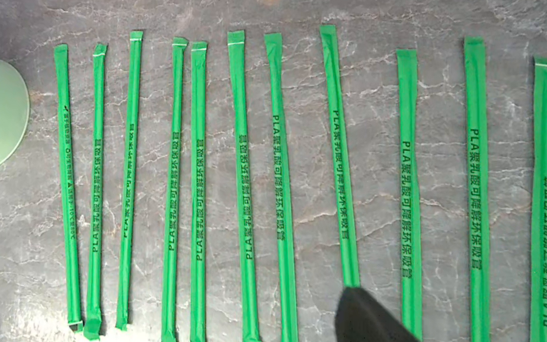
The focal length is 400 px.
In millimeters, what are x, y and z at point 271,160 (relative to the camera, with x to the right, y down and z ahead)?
(-4, -9, 338)

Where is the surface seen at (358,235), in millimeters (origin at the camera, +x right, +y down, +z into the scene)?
(57, 40, 339)

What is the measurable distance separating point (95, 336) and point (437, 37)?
0.351 meters

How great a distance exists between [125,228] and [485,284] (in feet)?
0.850

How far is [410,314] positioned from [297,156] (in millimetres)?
122

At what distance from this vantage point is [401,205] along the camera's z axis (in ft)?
1.105

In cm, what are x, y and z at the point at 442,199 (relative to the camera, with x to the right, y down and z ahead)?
(11.5, 1.4, 34.2)

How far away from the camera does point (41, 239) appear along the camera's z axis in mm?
334

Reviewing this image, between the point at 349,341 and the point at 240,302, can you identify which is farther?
the point at 240,302

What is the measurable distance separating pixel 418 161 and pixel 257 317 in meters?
0.162

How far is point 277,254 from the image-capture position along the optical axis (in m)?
0.337

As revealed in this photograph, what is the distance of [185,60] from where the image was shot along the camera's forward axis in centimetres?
33.8

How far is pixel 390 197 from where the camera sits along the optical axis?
0.340 metres

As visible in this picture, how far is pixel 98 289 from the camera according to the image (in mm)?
333

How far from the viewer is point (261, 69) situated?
339 mm

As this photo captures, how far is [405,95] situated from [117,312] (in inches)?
10.99

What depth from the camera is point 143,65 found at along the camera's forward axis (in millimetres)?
337

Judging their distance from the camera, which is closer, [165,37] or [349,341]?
[349,341]

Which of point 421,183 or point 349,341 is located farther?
point 421,183

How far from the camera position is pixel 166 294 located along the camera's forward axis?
0.332 m

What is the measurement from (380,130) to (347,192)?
5.2 centimetres
